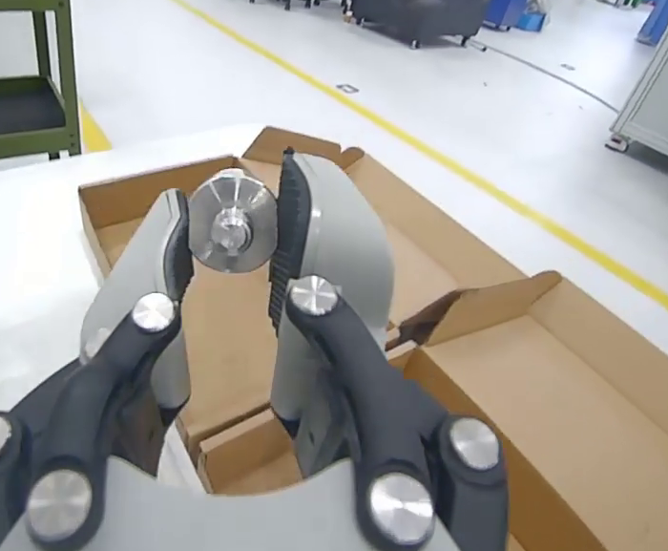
Relative to the camera, is the surface at (594, 24) nearer than the surface at (532, 45)? -> no
Which is nearer to the camera, would you say: the surface at (155, 23) or the surface at (641, 440)? -> surface at (641, 440)
The surface at (539, 428) to the surface at (242, 68), how far? (Unit: cm) Digits only. -> 247
How far back from the lens is the surface at (260, 43)? (Unit: cm) Digits only. -> 277
